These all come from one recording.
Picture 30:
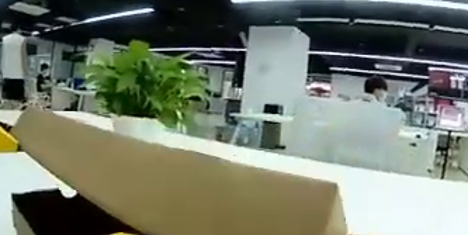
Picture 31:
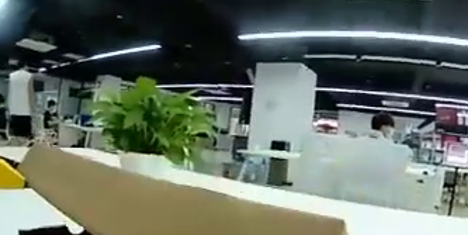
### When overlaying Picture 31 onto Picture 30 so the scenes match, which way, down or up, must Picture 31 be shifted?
Up.

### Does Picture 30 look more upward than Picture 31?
No.

